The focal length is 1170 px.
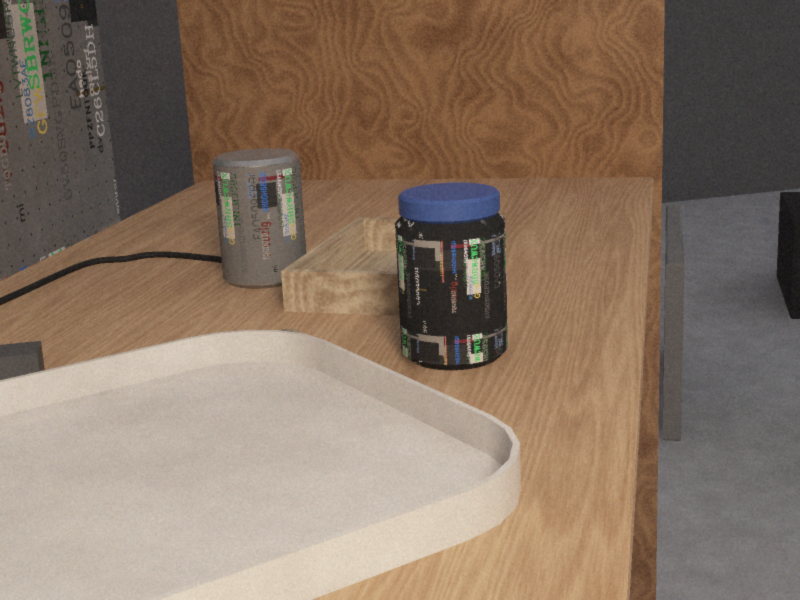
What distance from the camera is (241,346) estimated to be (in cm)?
80.3

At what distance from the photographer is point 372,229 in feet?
3.597

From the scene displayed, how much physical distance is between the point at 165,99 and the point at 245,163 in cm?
328.4

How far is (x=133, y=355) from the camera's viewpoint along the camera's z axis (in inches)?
30.31

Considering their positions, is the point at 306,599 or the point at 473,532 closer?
the point at 306,599

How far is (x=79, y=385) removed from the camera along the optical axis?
2.470 ft

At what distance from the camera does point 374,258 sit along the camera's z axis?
3.519ft

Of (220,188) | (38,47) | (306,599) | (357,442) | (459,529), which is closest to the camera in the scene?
(306,599)

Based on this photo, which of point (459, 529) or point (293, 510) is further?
point (293, 510)

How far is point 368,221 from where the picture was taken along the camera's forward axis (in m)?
1.095

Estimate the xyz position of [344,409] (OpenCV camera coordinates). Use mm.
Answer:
(-34, 66, 711)

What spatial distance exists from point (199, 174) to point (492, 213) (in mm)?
845

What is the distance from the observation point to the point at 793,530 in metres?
2.038

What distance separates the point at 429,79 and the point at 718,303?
83.91 inches

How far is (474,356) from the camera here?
77.1 centimetres

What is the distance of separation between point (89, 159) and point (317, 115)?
0.302m

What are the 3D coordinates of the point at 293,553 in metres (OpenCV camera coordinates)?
(-0.045, 0.107, 0.494)
